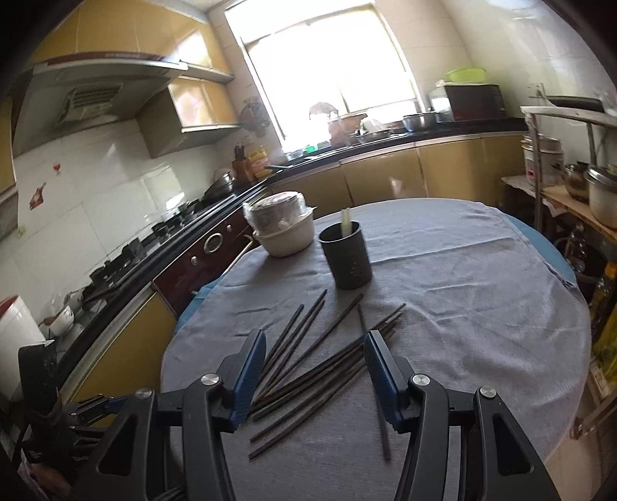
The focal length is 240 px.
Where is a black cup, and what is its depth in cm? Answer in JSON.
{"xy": [346, 254], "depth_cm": 39.0}
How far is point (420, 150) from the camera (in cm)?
104.2
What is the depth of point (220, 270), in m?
0.794
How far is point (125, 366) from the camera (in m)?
0.389
